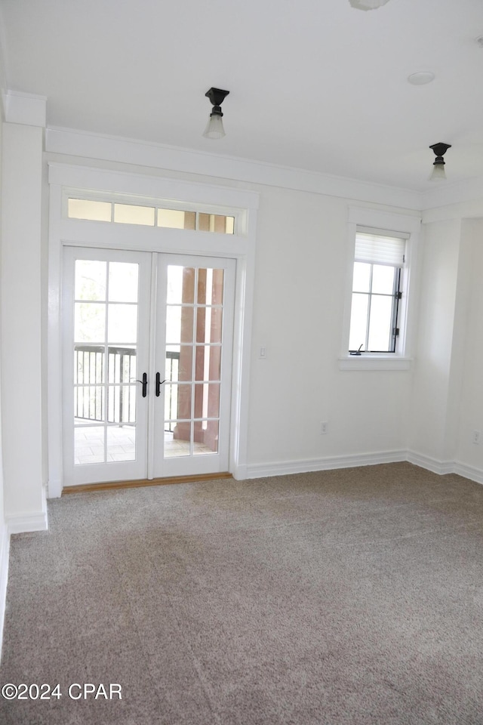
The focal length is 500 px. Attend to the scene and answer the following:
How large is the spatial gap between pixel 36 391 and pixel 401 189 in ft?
12.8

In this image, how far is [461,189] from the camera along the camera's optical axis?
470 cm

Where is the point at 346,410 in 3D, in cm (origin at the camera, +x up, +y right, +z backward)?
(-48, 106, -503)

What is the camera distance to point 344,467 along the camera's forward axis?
5.06 meters

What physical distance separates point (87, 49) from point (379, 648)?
129 inches

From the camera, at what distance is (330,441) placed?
4984mm

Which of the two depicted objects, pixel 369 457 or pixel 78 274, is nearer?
pixel 78 274

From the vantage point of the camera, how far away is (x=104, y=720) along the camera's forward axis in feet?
6.12

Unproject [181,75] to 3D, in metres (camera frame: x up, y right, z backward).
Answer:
(1.61, -0.34, -2.80)

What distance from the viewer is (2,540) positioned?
276 cm

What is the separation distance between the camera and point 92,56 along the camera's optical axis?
2.62 meters

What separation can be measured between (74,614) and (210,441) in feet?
7.42

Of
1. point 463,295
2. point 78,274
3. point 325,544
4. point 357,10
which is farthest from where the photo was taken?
point 463,295

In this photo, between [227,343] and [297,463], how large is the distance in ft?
4.44

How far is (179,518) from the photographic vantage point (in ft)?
11.9

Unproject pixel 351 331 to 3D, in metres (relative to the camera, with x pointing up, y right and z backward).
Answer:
(0.32, 1.12, -5.09)

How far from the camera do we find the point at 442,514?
3.96 metres

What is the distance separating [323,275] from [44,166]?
2.55m

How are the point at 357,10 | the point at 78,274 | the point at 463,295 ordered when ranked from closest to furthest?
the point at 357,10 → the point at 78,274 → the point at 463,295

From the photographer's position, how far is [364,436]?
5.17 meters

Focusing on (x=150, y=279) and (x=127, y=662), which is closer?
(x=127, y=662)

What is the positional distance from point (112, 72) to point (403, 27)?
1.56 meters
